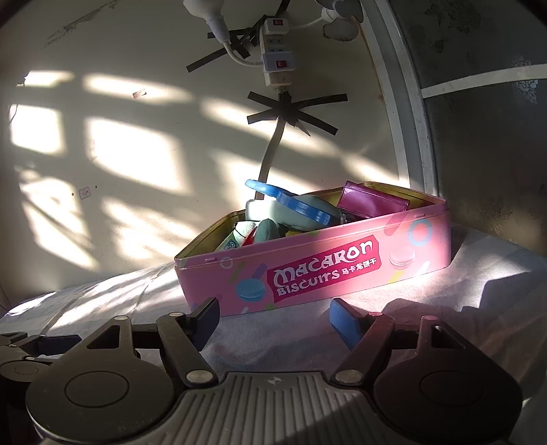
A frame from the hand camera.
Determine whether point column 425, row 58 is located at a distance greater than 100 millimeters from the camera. yes
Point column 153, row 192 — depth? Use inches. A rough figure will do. about 19 inches
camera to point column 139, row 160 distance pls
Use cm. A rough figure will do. about 47 centimeters
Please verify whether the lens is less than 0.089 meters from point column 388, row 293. no
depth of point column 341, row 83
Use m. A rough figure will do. about 0.49 meters
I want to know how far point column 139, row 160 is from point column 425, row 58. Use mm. about 661 millimeters
